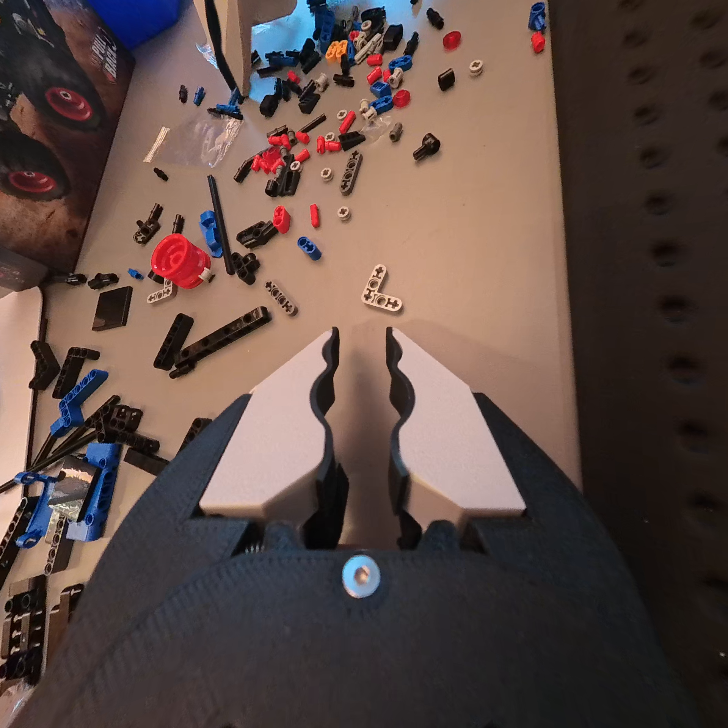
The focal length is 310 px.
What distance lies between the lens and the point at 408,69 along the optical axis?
0.201m

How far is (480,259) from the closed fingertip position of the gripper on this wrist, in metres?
0.070

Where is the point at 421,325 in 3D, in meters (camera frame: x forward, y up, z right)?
(0.155, 0.019, 0.029)

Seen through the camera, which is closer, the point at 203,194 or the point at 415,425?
the point at 415,425

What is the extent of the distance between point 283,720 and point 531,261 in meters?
0.168

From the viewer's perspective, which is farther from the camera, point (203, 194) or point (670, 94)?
point (203, 194)

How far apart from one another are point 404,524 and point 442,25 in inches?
11.74

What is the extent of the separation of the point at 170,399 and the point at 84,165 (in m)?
0.251

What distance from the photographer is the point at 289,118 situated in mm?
227

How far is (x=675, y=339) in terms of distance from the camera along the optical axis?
0.105 m

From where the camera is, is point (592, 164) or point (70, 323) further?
point (70, 323)

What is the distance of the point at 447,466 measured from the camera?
0.072 meters

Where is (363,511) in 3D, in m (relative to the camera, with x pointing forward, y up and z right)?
(0.142, -0.068, 0.000)

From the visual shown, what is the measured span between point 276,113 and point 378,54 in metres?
0.083

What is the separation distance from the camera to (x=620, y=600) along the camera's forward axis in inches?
1.96

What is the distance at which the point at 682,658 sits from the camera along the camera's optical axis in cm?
8.6

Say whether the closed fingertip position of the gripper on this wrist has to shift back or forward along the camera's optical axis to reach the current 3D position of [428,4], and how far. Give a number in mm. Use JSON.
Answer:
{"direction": "forward", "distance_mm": 58}

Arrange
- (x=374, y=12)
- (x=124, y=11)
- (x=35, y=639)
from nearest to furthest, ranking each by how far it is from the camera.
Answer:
1. (x=35, y=639)
2. (x=374, y=12)
3. (x=124, y=11)

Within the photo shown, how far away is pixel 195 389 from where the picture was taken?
0.629ft

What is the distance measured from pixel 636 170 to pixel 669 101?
0.033m

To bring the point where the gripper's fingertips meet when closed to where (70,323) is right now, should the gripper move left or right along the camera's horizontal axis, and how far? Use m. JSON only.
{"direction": "left", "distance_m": 0.240}

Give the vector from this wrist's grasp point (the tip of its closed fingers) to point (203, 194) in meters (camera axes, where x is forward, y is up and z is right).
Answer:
(0.085, 0.116, -0.125)

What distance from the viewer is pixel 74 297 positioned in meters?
0.257

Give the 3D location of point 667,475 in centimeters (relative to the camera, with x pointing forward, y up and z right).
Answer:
(9.7, -3.5, 9.6)

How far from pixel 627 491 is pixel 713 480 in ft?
0.070

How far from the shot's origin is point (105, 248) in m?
0.261

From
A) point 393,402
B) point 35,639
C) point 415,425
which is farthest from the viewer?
point 35,639
